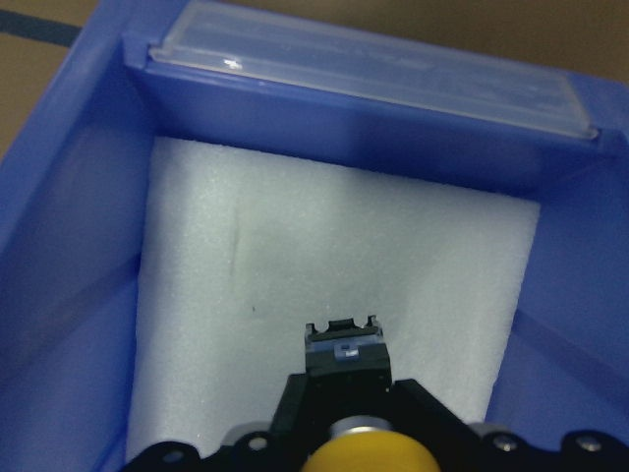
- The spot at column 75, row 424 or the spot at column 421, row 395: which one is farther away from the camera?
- the spot at column 75, row 424
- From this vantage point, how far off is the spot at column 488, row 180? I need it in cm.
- 21.6 centimeters
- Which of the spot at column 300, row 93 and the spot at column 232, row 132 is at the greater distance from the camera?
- the spot at column 232, row 132
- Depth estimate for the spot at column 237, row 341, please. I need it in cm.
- 21.9 centimeters
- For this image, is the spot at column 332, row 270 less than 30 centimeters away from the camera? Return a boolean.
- true
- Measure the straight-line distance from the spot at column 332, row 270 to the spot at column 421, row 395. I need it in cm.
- 8.8 centimeters
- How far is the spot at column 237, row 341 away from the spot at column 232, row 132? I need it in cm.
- 9.8 centimeters
